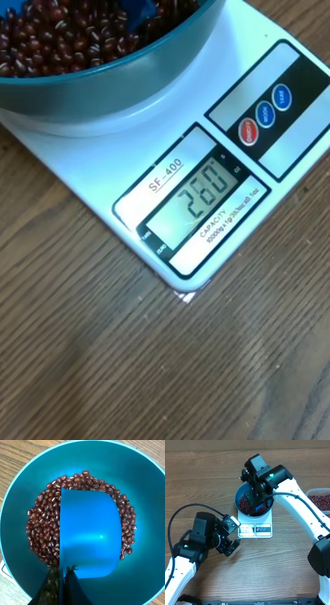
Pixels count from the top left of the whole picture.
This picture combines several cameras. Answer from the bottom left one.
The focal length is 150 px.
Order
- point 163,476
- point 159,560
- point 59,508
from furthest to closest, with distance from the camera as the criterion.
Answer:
point 59,508
point 159,560
point 163,476

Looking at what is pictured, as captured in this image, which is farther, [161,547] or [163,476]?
[161,547]

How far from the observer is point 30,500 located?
0.162 meters

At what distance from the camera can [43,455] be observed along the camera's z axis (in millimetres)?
127

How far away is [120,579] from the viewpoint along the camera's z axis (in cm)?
17.6

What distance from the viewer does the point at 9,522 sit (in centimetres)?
14.2

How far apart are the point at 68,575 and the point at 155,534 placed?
0.123 metres

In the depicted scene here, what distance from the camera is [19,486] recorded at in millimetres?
137

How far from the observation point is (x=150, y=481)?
146mm

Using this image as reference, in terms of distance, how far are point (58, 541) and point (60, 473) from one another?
8.0 centimetres

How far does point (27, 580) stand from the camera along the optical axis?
0.484ft

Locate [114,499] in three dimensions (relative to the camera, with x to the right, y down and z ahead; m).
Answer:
(0.038, -0.028, 0.186)

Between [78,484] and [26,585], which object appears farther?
[78,484]

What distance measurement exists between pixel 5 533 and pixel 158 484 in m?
0.150

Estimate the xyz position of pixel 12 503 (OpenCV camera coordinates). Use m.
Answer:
(-0.069, -0.018, 0.139)

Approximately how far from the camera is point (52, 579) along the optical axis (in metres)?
0.073

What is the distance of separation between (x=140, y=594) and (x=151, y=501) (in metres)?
0.093
